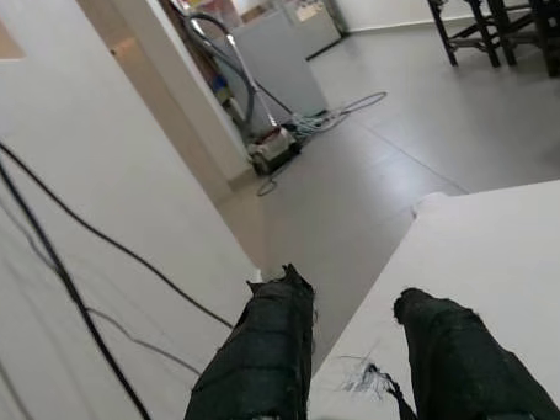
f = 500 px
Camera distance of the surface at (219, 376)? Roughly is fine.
The surface at (219, 376) sits about 0.07 metres away.
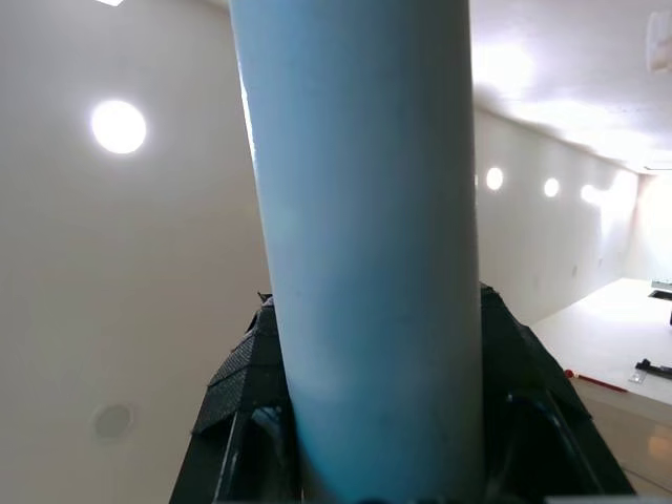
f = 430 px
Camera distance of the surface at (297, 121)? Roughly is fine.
The surface at (297, 121) sits about 0.05 metres away.
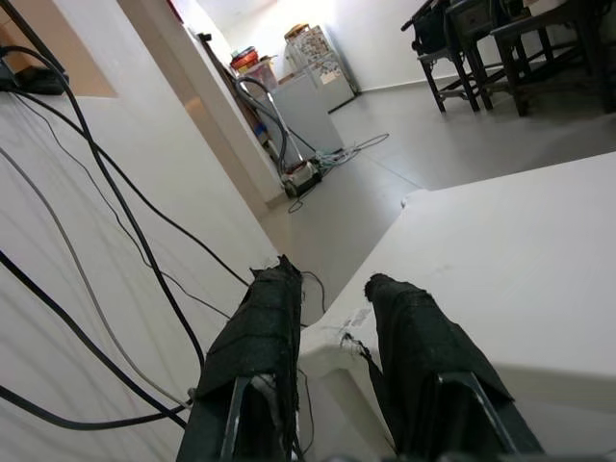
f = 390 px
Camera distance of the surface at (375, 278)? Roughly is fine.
The surface at (375, 278) sits about 0.12 metres away.
